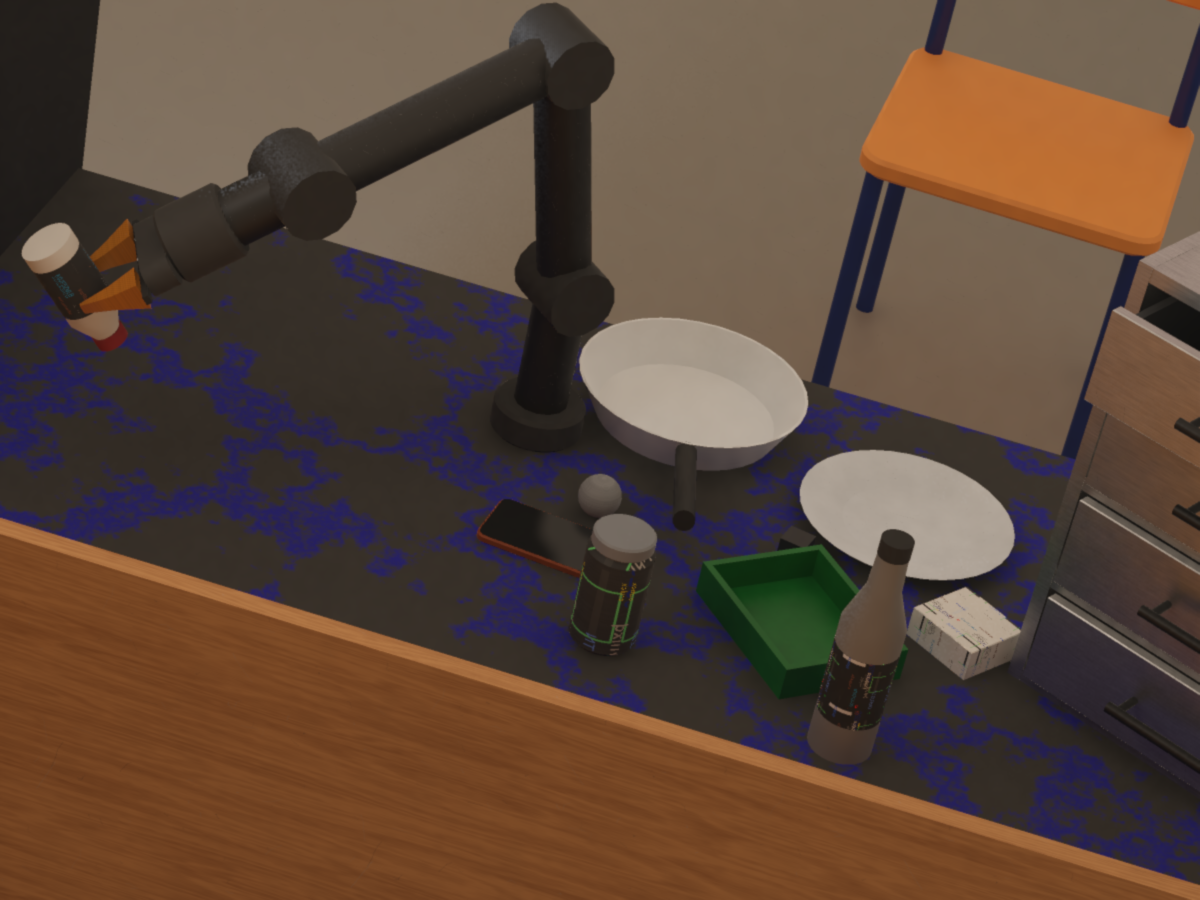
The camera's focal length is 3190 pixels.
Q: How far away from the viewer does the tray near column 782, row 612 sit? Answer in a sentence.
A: The depth of the tray near column 782, row 612 is 10.0ft.
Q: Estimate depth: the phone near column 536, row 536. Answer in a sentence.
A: The camera sees the phone near column 536, row 536 at a depth of 10.1ft.
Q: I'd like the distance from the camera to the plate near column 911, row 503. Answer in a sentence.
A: The photo places the plate near column 911, row 503 at a depth of 10.6ft.
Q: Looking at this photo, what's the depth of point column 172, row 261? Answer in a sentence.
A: In this image, the depth of point column 172, row 261 is roughly 9.2ft.
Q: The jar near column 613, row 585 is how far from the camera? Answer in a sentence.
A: From where the picture was taken, the jar near column 613, row 585 is about 9.5ft away.
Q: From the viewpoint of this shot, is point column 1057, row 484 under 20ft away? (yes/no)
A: yes
